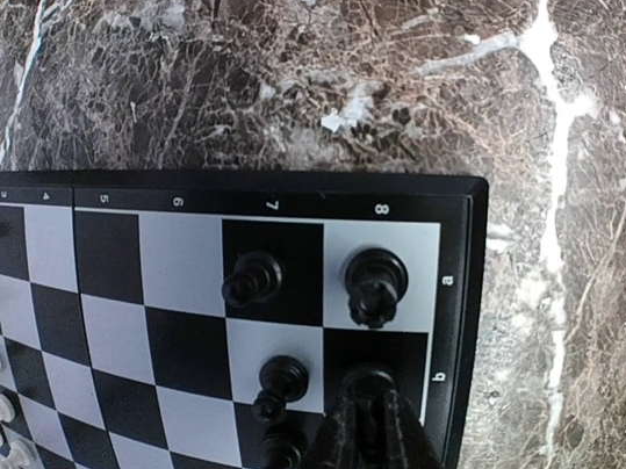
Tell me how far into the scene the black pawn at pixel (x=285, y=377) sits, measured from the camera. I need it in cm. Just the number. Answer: 11.1
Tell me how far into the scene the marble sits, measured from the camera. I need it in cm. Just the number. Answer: 12.0
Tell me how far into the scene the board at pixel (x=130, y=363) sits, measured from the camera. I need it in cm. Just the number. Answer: 12.2
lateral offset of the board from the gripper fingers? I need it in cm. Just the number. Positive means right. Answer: -8.8
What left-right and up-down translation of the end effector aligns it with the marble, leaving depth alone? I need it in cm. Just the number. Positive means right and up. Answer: (6.4, 8.3)
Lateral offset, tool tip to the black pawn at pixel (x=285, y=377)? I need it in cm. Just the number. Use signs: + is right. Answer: -2.6
